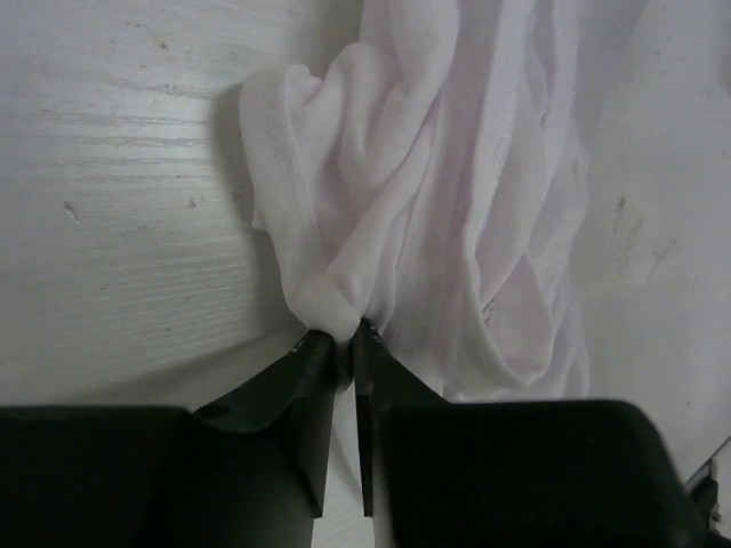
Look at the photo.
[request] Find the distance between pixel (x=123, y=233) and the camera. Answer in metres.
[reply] 0.118 metres, roughly.
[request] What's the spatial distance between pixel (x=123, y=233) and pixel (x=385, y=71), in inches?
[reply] approx 3.8 inches
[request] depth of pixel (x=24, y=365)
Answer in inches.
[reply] Maybe 4.2 inches.
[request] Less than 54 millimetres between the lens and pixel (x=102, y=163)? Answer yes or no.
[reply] no
